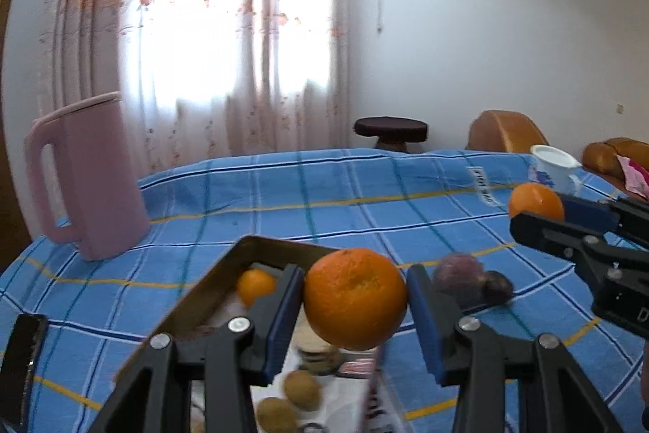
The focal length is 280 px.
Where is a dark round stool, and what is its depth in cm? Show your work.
Position in the image: (391, 128)
Endpoints: (352, 128), (427, 138)
Apparent size = sqrt((427 - 352)^2 + (138 - 128)^2) = 76 px
Real size ≈ 58.8 cm
Distance from the camera = focal length * real size / apparent size = 280 * 58.8 / 76 = 216.6 cm
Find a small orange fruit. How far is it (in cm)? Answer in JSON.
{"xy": [255, 285], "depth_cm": 21.5}
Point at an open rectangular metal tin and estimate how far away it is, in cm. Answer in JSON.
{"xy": [199, 289], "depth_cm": 19.0}
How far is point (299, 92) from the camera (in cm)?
178.4
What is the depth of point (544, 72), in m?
1.908
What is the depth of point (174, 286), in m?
0.236
